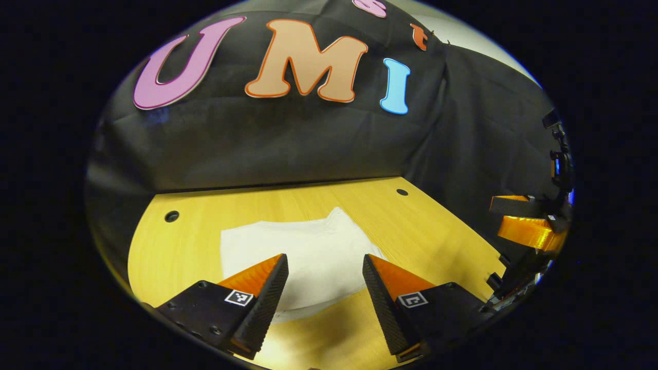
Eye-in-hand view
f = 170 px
Which is nearest the camera out of the yellow wooden desk near x=426, y=232 and point x=385, y=196?
=> The yellow wooden desk near x=426, y=232.
How far are point x=206, y=106 and the yellow wooden desk near x=426, y=232 from each other?
=> About 0.694 m.
Please tell me the depth of point x=238, y=147 as seen from the camera.
=> About 0.365 m.
Please compare point x=203, y=248 and point x=221, y=133 and say which is nearer to the camera.
=> Point x=203, y=248.
